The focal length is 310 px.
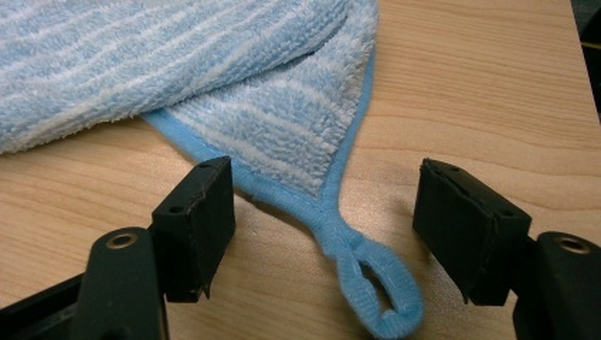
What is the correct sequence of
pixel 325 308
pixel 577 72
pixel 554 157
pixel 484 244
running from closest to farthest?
pixel 484 244 → pixel 325 308 → pixel 554 157 → pixel 577 72

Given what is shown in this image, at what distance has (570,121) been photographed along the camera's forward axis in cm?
12.6

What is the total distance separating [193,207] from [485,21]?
0.171 meters

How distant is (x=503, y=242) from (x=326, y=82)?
82 mm

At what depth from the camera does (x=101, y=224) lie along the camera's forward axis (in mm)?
105

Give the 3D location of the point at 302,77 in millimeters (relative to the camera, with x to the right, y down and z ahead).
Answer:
(1, -37, 123)

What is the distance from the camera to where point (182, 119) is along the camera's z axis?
0.406ft

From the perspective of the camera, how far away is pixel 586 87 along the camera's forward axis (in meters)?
0.136

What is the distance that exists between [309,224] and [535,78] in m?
0.124

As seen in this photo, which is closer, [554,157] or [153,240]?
[153,240]

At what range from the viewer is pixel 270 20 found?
135 millimetres

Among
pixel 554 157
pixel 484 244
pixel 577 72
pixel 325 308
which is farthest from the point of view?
pixel 577 72

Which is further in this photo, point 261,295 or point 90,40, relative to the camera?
point 90,40

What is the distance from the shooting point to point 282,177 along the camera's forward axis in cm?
11.0

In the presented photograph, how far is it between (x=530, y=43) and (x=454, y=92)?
57mm

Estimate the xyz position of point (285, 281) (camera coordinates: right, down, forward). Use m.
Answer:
(-0.004, 0.035, 0.096)

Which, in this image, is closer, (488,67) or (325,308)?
(325,308)

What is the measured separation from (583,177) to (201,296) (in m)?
0.142

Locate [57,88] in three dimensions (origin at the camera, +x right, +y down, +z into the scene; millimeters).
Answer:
(-99, -33, 125)

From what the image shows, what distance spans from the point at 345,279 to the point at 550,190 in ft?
0.289

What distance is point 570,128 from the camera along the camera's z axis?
12.5cm

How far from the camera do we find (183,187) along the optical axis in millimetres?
74

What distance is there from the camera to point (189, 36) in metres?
0.139
